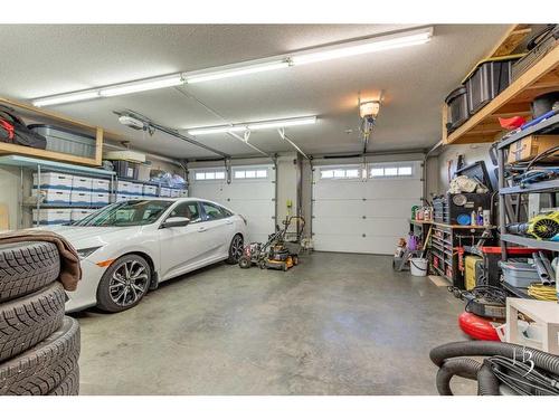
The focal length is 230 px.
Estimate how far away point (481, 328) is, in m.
1.985
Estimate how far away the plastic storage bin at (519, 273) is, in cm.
194.9
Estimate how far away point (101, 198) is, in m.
4.637
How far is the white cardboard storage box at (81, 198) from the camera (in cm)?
428.1
